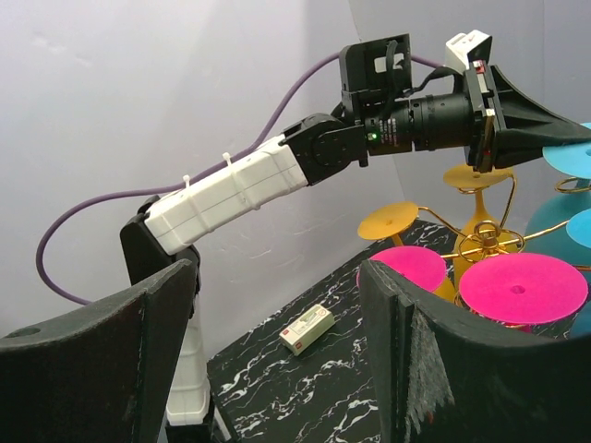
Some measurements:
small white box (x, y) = (x=307, y=329)
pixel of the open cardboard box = Open cardboard box not found
